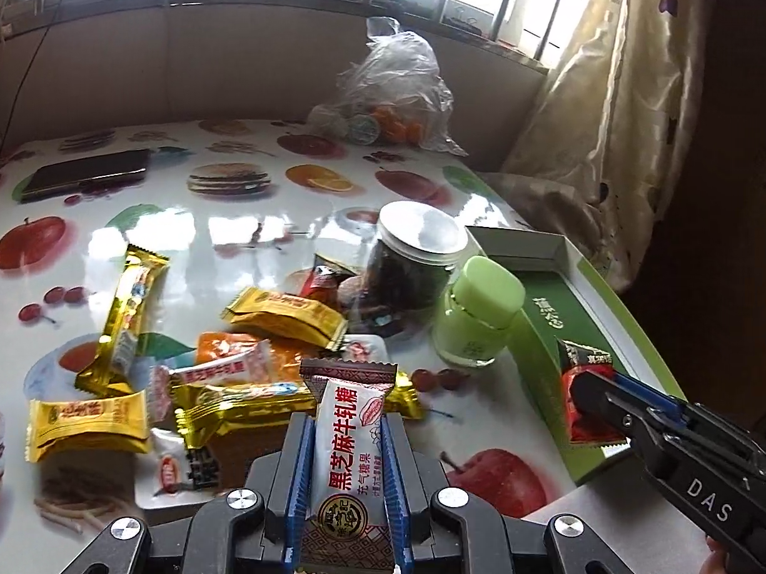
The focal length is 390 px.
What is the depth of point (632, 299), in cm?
78.4
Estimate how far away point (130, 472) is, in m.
0.174
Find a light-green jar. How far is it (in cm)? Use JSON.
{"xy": [471, 329], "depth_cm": 24.2}
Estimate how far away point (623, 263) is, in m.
0.605
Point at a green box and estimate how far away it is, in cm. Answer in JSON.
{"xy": [568, 301], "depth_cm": 35.0}
